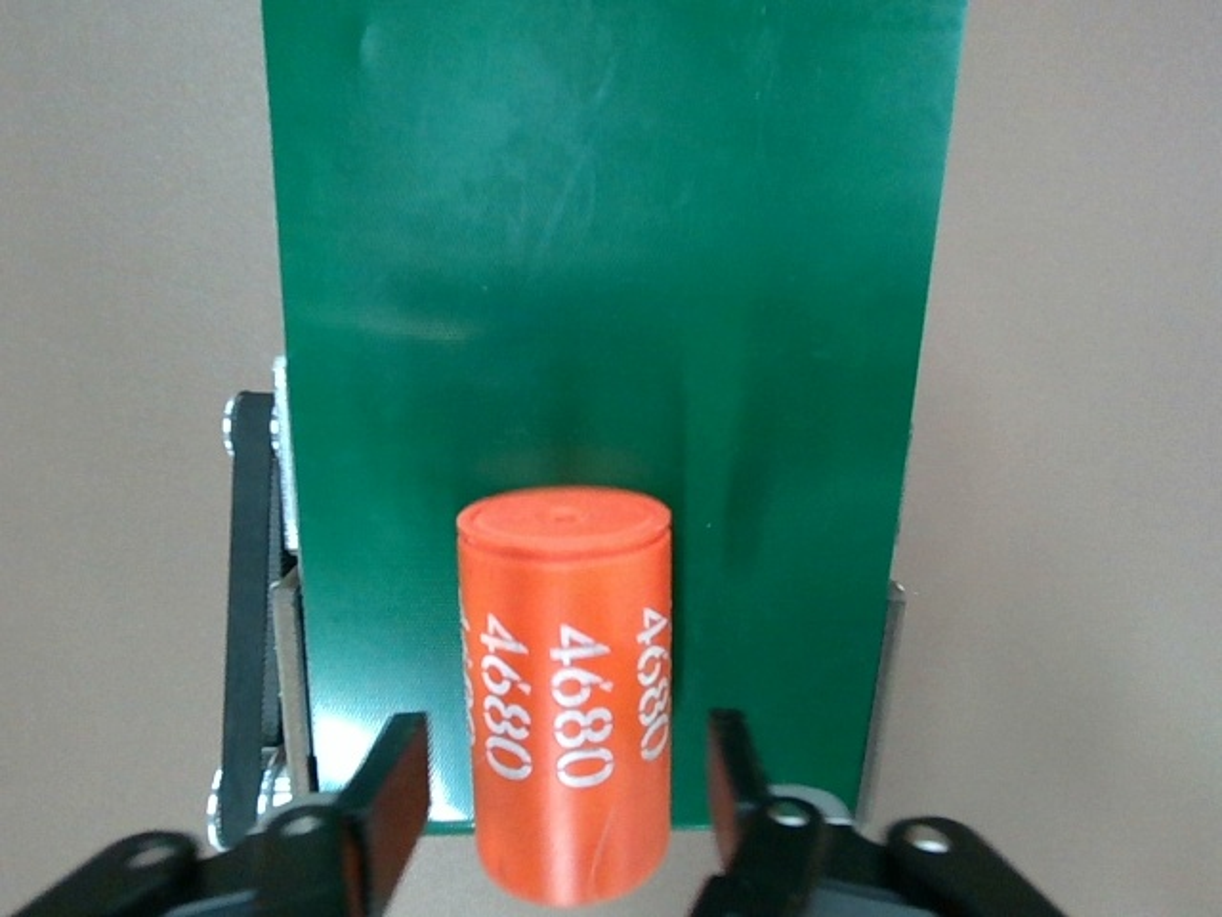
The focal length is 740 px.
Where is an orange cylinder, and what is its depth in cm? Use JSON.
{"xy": [562, 564], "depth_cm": 12.8}
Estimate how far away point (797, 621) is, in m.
0.190
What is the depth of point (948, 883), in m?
0.095
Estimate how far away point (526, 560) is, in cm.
12.8
